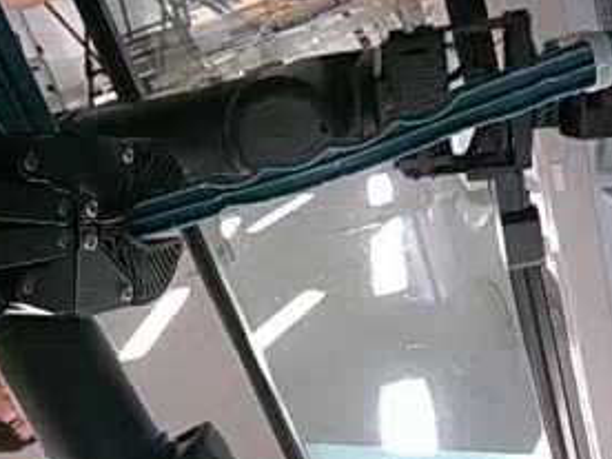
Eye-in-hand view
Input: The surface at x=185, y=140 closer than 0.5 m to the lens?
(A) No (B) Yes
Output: B
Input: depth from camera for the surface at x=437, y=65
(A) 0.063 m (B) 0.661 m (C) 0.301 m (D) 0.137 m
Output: C
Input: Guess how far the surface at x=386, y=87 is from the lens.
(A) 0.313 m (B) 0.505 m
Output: A
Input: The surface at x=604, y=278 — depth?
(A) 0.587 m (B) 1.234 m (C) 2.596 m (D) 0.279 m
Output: A
